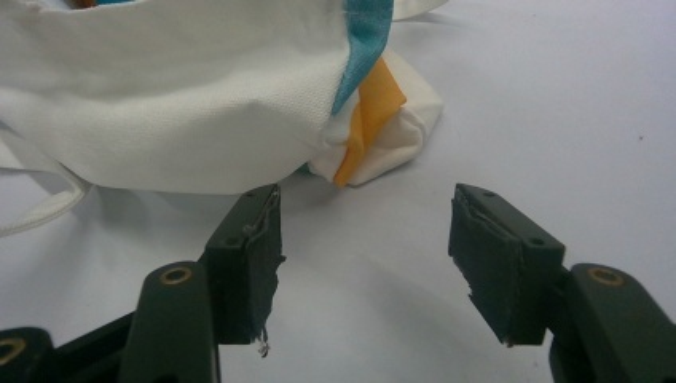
does the camera sit more than 8 cm from the spot at (64, 195)
Answer yes or no.
yes
camera to the spot at (504, 131) distance pls
Give it in centimetres. Tell me briefly.
Around 18.5 cm.
How far does the camera sit from the spot at (34, 160)? Give it in centimetres. Tell me briefly.
It's about 20.7 cm away.
Would you say the spot at (163, 166) sits under 10 cm away from the camera? Answer yes or no.
no
depth of the spot at (131, 142)
Give it in centimetres. Tell me briefly.
13.3 cm from the camera.
